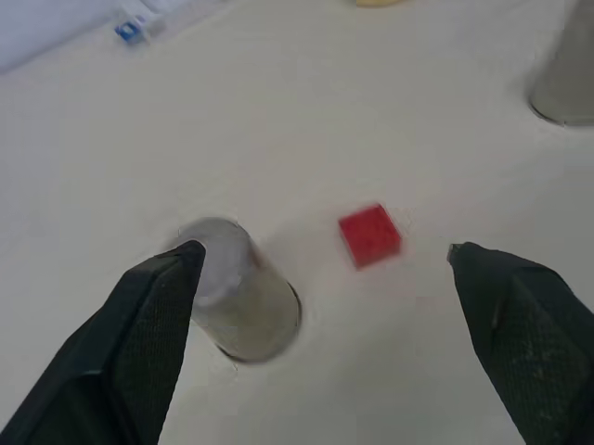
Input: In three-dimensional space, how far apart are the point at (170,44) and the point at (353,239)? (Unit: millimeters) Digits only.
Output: 383
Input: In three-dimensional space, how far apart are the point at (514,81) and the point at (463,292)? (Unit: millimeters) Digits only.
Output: 275
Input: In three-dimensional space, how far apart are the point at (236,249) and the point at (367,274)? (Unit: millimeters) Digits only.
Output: 98
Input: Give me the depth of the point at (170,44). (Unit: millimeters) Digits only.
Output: 457
